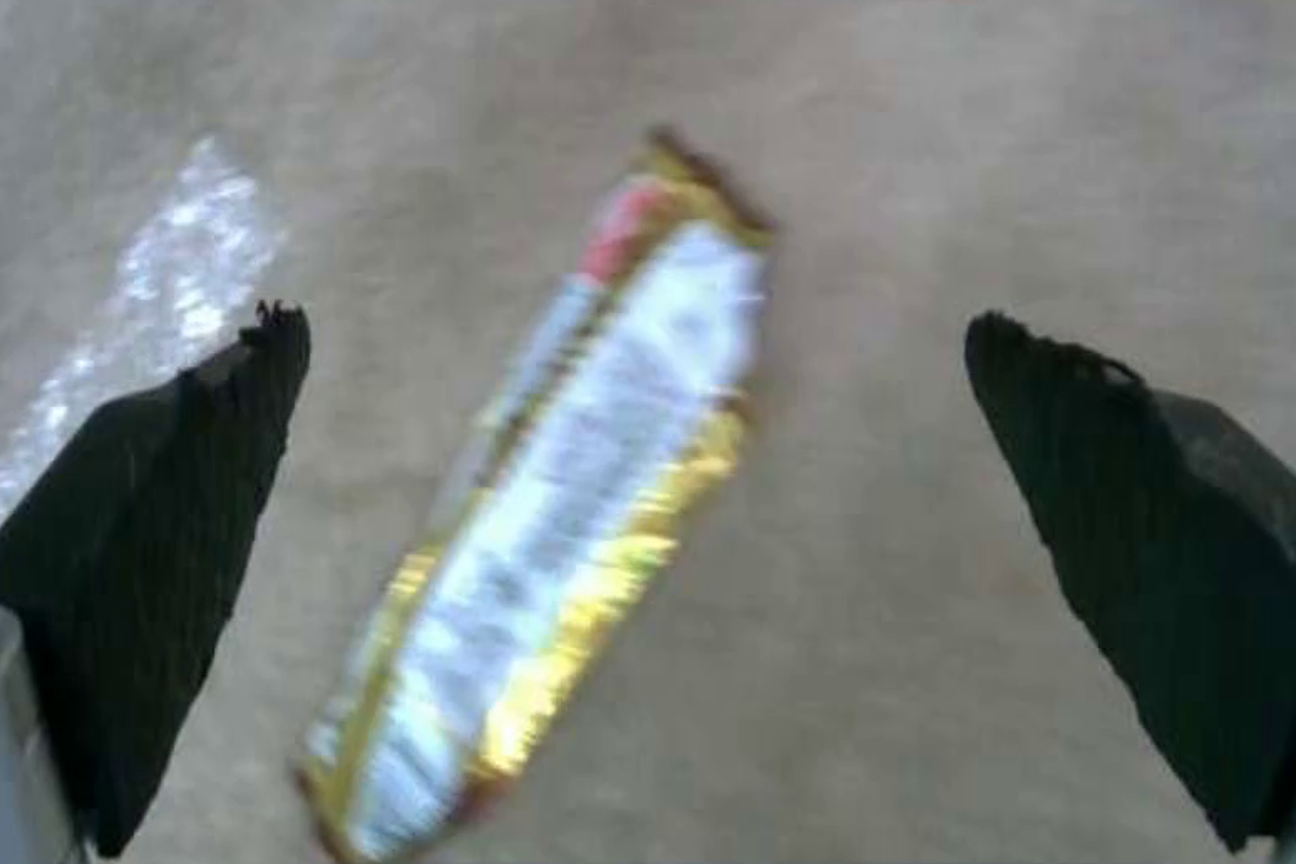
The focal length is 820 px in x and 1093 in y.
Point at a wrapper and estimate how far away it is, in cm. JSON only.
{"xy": [612, 426], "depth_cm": 26.0}
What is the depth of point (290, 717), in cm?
26.8
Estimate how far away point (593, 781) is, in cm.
24.9
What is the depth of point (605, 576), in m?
0.255
